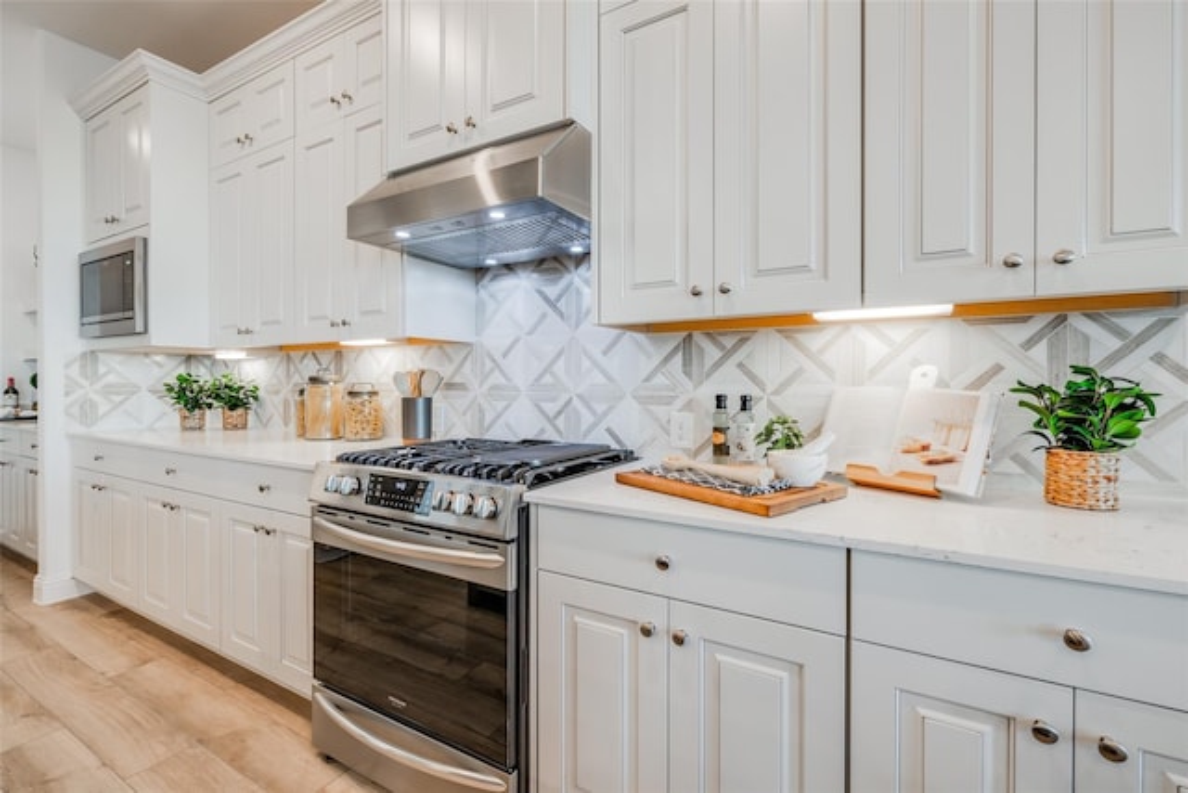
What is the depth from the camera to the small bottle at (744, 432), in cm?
160.8
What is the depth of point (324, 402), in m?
2.486
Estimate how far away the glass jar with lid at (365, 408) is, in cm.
244.7
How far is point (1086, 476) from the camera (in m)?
1.165
